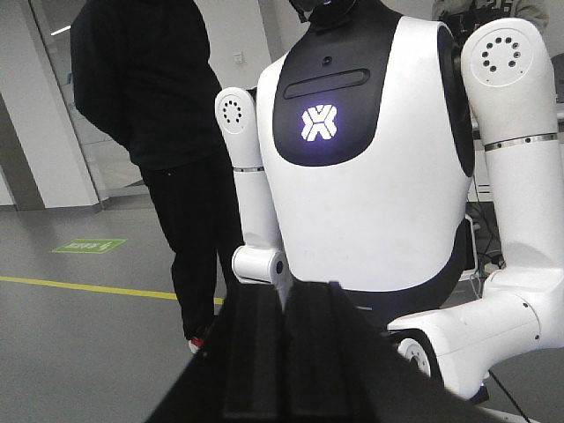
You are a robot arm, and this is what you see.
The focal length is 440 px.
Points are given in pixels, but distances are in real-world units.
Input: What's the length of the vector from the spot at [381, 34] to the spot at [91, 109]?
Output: 40.9 inches.
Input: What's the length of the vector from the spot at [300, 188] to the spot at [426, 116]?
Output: 7.6 inches.
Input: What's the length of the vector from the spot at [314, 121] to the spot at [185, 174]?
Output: 41.2 inches.
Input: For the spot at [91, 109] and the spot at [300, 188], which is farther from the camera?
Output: The spot at [91, 109].
